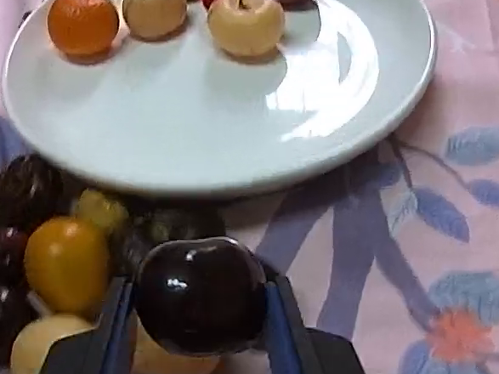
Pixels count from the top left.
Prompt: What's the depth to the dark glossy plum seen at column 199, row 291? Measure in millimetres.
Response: 116 mm

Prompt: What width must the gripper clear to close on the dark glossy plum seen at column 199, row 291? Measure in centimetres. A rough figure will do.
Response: 3 cm

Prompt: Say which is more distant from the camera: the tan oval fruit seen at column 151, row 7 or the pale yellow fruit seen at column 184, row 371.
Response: The tan oval fruit

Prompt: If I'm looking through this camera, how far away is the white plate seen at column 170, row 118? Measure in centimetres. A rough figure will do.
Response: 29 cm

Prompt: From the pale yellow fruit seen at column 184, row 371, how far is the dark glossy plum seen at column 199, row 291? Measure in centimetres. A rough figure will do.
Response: 8 cm

